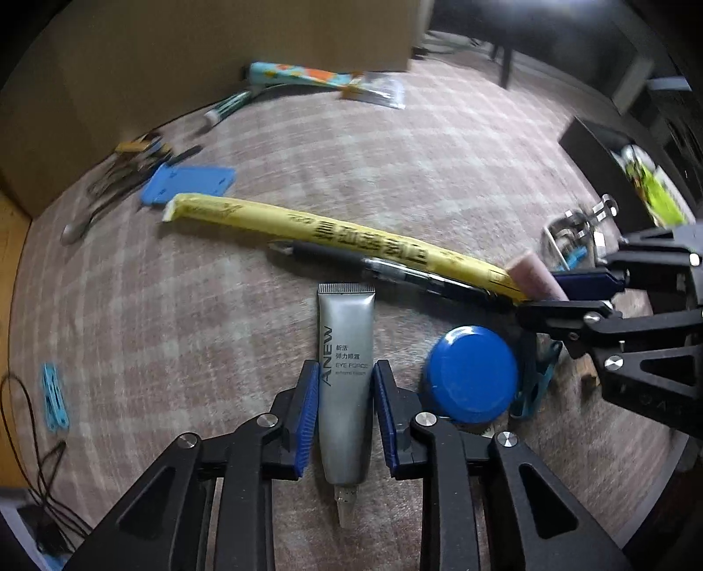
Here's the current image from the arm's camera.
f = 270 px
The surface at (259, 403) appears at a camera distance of 0.11 m.
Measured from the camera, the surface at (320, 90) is 0.20 m away.
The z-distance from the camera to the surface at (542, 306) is 0.10 m.
